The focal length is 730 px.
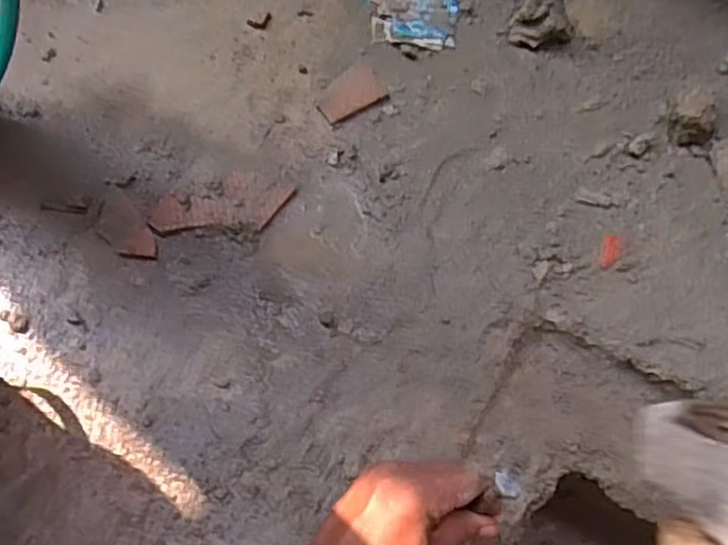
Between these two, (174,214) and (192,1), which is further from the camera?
(192,1)

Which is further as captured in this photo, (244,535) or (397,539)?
(244,535)

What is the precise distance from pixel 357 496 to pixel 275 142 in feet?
1.202

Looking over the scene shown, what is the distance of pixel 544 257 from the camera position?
66.7cm

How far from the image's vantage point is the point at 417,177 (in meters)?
0.695

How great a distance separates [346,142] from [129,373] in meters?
0.295

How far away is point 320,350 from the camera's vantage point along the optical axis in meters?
0.617

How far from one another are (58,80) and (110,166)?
122 mm

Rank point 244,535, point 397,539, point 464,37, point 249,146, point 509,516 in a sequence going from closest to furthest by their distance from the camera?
point 397,539
point 244,535
point 509,516
point 249,146
point 464,37

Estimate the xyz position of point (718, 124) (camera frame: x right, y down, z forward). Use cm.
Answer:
(35.7, -15.0, 73.9)

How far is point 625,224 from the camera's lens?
690 mm

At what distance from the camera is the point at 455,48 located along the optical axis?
76.9 centimetres

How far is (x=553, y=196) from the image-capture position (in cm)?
69.6

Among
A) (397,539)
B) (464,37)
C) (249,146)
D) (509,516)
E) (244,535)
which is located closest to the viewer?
(397,539)

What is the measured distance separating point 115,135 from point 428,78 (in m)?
0.318

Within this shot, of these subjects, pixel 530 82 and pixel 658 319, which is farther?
pixel 530 82

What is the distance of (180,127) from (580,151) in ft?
1.291

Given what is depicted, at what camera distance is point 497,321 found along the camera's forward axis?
0.640 meters

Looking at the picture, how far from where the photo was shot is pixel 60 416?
1.881 feet

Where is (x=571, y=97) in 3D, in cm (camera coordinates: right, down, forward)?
(21.3, -18.0, 75.1)

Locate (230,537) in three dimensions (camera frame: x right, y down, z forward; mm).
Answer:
(-100, 197, 544)

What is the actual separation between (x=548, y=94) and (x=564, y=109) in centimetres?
2.3

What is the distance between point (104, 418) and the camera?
575 mm
